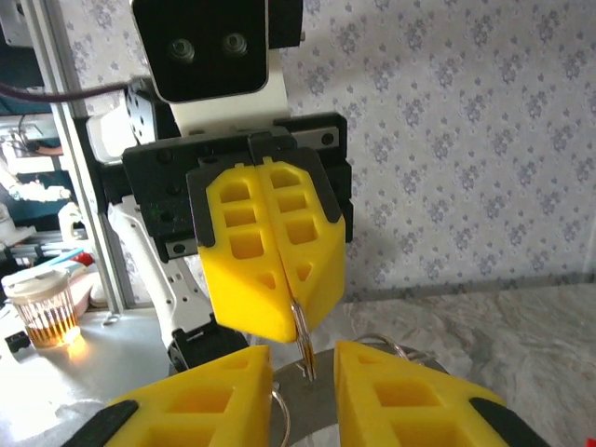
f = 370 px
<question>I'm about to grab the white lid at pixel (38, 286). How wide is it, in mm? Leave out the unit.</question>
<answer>53</answer>
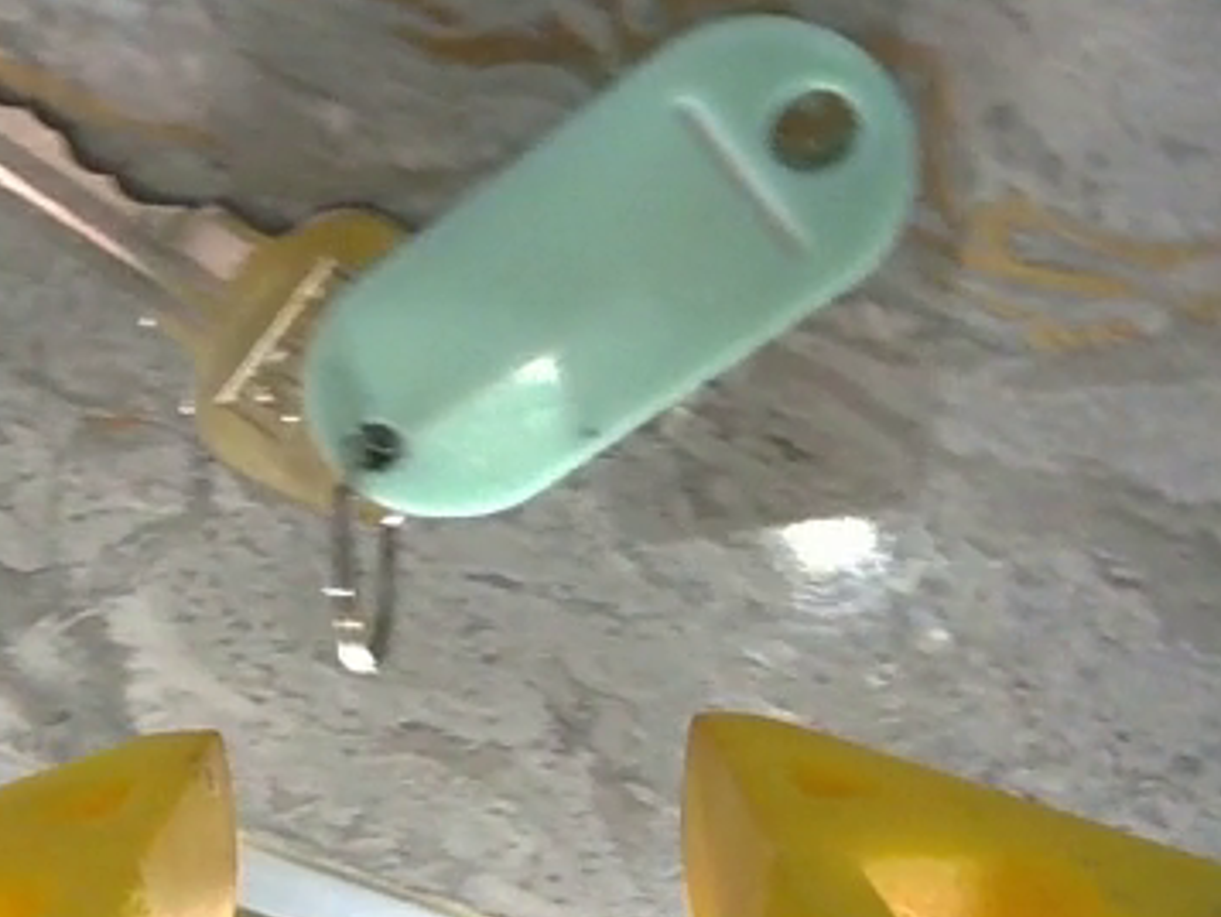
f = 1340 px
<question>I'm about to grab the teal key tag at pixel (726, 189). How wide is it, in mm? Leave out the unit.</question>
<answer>22</answer>
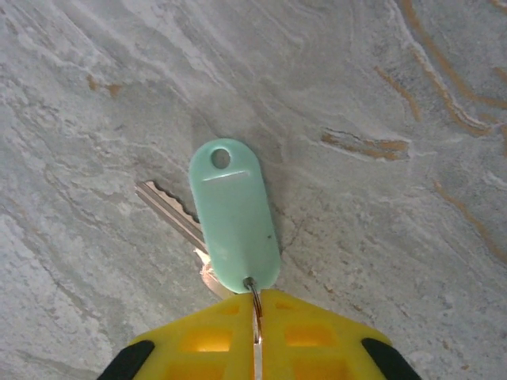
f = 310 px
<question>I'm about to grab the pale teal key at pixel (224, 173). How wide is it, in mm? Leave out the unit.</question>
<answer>21</answer>
